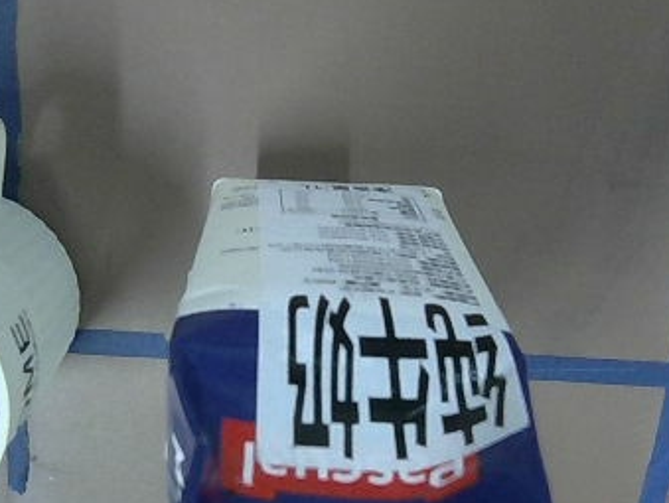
Quick one: the point at [300, 18] nearer the lens than the point at [348, 502]? Answer: No.
The point at [117, 429] to the point at [150, 229], how far in centimeters? Answer: 7.9
Could you tell me how far apart the point at [249, 20] and the point at [18, 0] really are in centimeters? Answer: 7.5
Estimate the camera's range to the point at [18, 0]. (Unit: centimeters) Answer: 29.9
